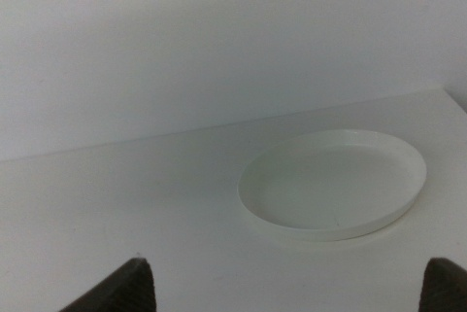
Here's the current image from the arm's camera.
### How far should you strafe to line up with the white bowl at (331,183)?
2.5 in right

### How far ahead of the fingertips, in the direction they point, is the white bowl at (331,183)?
Around 12.6 in

